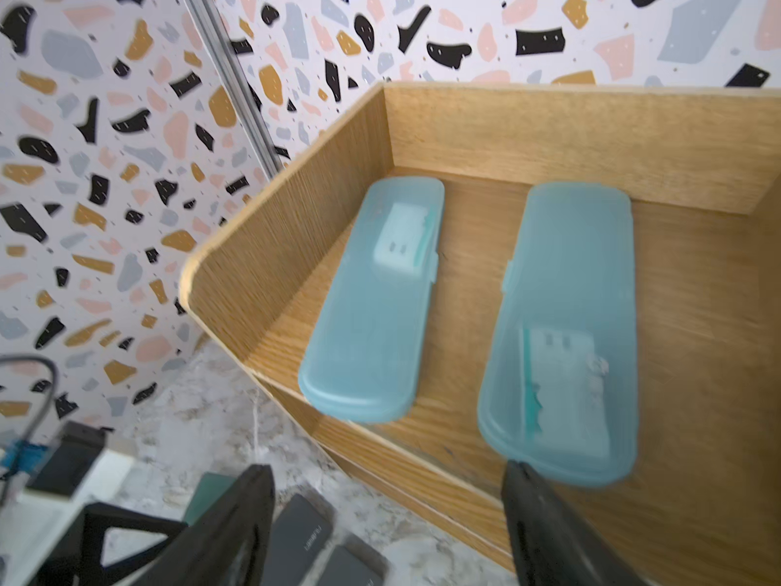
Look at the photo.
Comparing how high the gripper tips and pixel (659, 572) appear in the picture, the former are higher.
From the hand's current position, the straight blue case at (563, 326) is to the right.
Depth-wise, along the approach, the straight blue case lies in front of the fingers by 10.8 centimeters.
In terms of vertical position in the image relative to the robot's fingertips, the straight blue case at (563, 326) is further up.
